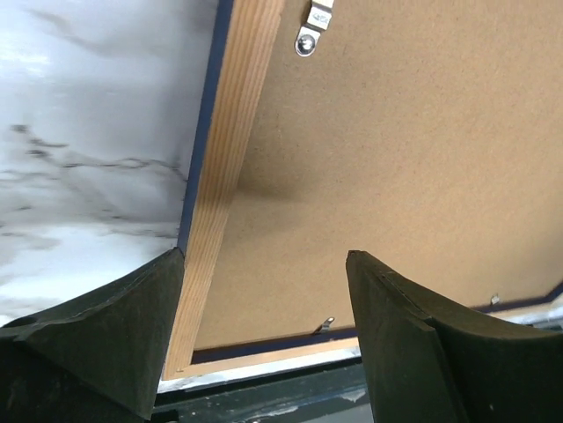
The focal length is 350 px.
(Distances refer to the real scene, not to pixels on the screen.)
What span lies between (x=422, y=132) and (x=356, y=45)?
62 millimetres

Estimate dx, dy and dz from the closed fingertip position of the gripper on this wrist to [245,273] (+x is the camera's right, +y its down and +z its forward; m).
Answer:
(-0.015, 0.013, 0.041)

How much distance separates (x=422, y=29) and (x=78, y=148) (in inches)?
5.50

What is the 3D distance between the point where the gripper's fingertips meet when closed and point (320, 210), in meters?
0.04

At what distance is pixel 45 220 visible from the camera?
0.464 ft

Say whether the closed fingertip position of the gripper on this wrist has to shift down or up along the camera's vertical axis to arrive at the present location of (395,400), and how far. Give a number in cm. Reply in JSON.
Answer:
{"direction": "down", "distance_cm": 3.2}

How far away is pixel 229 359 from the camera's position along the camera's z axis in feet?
0.75

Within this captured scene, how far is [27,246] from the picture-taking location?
14.7 centimetres

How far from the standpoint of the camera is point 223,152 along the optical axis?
132 millimetres

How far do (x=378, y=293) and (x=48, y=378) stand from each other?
8.5cm

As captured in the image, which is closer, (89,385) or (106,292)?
(89,385)

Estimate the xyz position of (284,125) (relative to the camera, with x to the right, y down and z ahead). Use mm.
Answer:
(0, -37, 140)

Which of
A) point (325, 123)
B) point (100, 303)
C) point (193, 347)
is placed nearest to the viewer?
point (100, 303)

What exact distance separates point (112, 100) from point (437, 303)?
4.81 inches

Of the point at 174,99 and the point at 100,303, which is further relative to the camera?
the point at 174,99

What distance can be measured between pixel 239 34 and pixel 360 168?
0.289 feet

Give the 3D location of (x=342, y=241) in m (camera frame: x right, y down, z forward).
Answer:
(0.034, 0.015, 0.202)

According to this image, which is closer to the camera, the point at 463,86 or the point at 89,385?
the point at 89,385

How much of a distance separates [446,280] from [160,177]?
0.24 metres

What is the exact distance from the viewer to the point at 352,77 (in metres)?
0.14

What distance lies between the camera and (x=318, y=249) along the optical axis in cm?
20.0

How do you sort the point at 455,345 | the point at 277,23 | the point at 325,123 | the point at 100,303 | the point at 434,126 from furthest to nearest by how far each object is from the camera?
the point at 434,126 → the point at 325,123 → the point at 277,23 → the point at 100,303 → the point at 455,345

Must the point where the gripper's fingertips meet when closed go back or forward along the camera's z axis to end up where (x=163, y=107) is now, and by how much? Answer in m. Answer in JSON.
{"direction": "back", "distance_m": 0.022}

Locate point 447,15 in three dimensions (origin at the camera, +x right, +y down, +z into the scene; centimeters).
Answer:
(6.5, -7.9, 13.4)

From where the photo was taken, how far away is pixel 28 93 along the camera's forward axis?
11.0 cm

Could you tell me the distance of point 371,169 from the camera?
17.4 centimetres

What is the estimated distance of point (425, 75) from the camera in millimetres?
149
